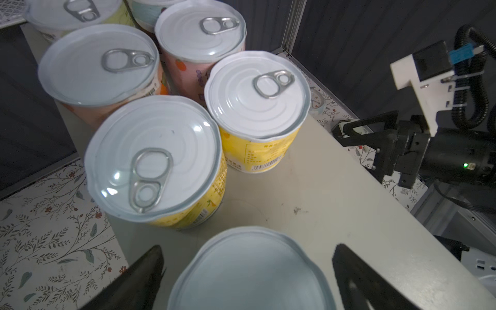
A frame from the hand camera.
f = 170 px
Alignment to the can at column 257, row 89, two components please: lateral and vertical. In cm, please. No need to be exact. Tell me briefly. Answer: About 1 centimeter to the right and 7 centimeters up.
What is the distance between the camera and the can at column 257, row 89, in cm? No need to be exact. Tell me briefly. Answer: Close to 12 centimeters.
